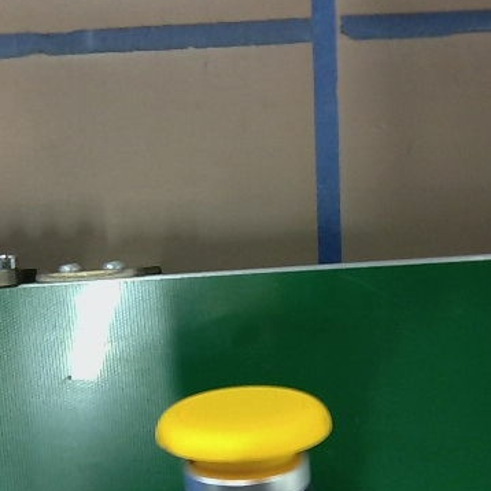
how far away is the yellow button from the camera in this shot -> 5 inches
